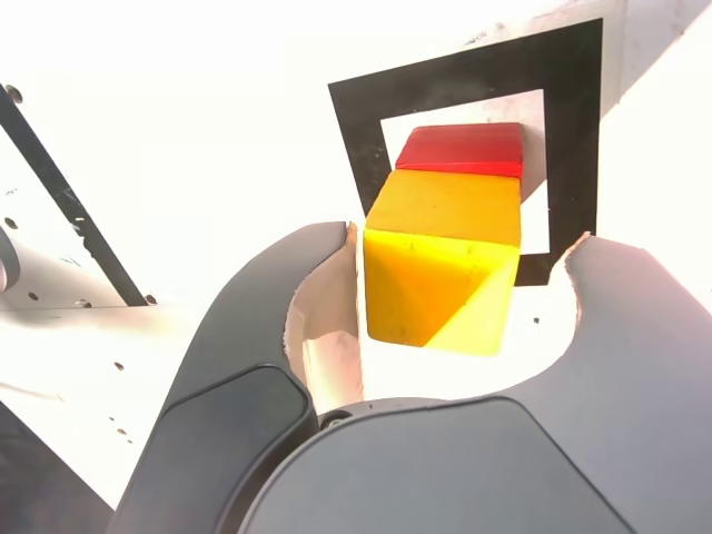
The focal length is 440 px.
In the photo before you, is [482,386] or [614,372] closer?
[614,372]

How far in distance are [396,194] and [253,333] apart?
6.4cm

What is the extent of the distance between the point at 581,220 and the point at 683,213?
0.035 metres

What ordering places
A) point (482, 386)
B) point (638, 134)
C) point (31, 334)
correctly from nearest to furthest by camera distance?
point (638, 134), point (482, 386), point (31, 334)

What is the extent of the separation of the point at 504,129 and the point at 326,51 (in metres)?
0.074

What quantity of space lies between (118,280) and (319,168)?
0.579 ft

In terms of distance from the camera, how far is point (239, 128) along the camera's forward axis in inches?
7.77

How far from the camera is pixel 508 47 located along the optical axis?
150 millimetres

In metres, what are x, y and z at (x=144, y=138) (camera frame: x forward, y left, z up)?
(0.215, 0.104, 0.064)

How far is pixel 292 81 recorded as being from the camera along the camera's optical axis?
0.584 ft

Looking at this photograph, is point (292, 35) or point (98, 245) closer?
point (292, 35)

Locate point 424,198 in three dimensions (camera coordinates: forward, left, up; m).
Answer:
(0.122, -0.020, 0.019)

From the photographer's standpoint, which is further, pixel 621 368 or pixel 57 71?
pixel 57 71

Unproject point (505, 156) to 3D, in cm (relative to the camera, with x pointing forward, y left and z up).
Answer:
(13.7, -4.9, 3.5)

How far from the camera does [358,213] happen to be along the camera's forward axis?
0.206 meters

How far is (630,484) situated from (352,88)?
0.524ft

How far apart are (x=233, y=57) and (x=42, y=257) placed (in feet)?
0.714

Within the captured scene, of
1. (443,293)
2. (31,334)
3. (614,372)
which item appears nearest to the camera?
(614,372)

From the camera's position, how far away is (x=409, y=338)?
0.392 feet

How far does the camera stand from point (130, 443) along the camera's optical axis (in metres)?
0.439

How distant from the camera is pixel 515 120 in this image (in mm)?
163

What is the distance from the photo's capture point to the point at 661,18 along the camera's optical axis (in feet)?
0.441

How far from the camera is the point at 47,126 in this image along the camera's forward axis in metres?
0.228
